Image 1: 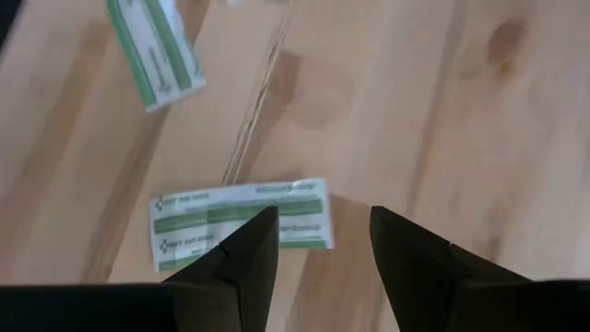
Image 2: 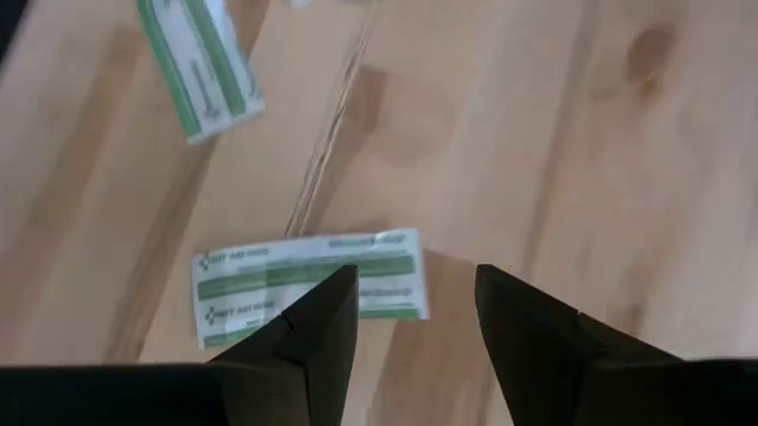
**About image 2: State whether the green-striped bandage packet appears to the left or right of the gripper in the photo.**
Left

